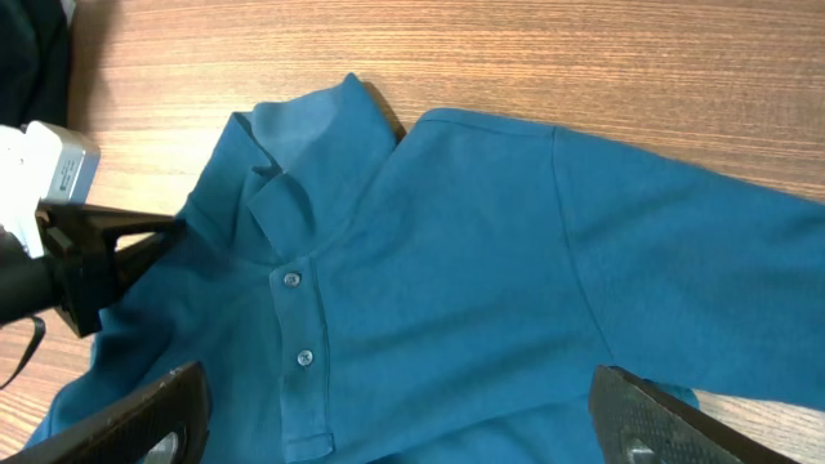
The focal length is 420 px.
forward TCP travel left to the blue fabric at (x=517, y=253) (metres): 0.18
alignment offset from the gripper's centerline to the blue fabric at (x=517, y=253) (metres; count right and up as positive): +0.07, -0.06
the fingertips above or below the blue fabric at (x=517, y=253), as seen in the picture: below
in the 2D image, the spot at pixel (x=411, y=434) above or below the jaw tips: below
